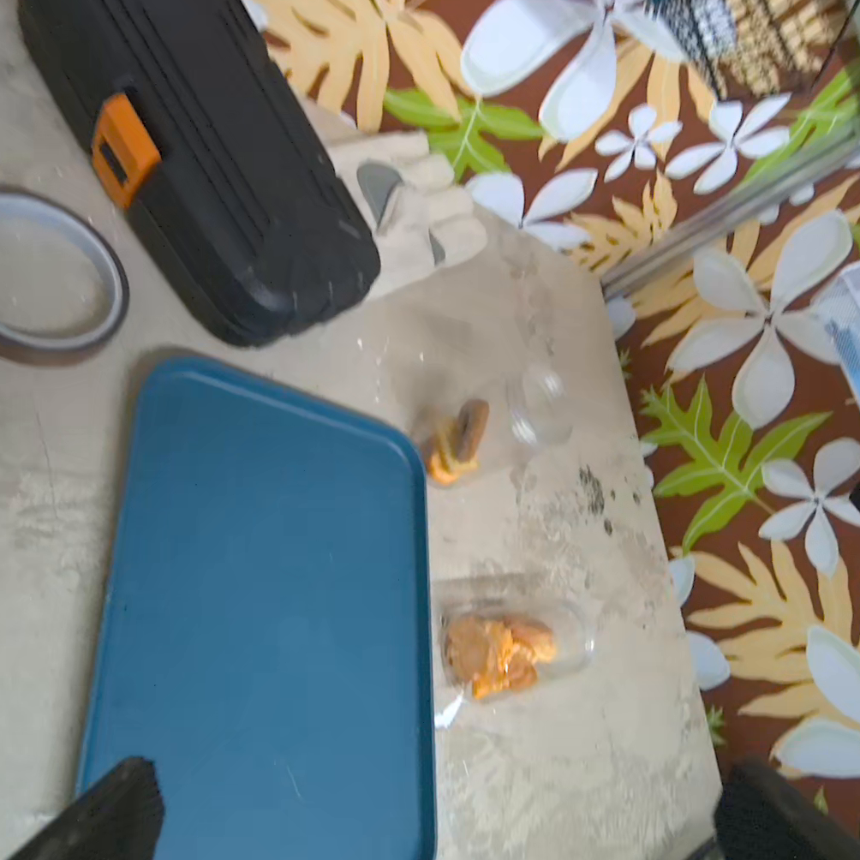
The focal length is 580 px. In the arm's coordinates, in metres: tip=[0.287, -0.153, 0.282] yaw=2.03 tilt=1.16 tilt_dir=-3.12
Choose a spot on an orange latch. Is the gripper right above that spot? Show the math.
Orange latch: at (122, 146)
Spot straight below the gripper: (45, 805)
Gap right in the picture ≈ -0.066 m, after correcting for the viewing angle (in raw pixels, the point is right of the landing spot)
Gap up in the picture ≈ 0.311 m
Picture right, in the arm's axes = (cos(yaw), sin(yaw)) = (cos(2.03), sin(2.03)) = (-0.443, 0.896)
Picture up, in the arm's axes = (-sin(yaw), cos(yaw)) = (-0.896, -0.443)
Move = gap right × picture right + gap up × picture up = -0.066 × (-0.443, 0.896) + 0.311 × (-0.896, -0.443) = (-0.249, -0.197) m
Target = tip + move = (0.287, -0.153) + (-0.249, -0.197) = (0.038, -0.350) m
Distance to move = √((-0.249)² + (-0.197)²) = 0.318 m
Lined up (within 0.02 m)? 0.318 ≥ 0.02, so no
